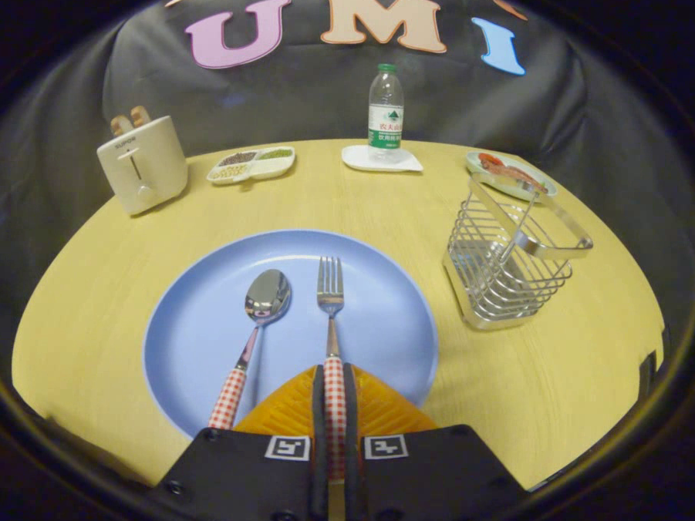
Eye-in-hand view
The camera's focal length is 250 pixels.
A straight line from the plate at (378, 321) to the surface at (167, 249) would be 27.2 centimetres long.
Relative to the camera, the plate at (378, 321) sits at a depth of 18.0 centimetres.
The surface at (269, 203) and the surface at (453, 345) are 29.5 centimetres apart.
Seen from the camera, the surface at (375, 270) lies at a depth of 20.2 centimetres.
Looking at the surface at (453, 345) and the surface at (334, 198), the one further back is the surface at (334, 198).
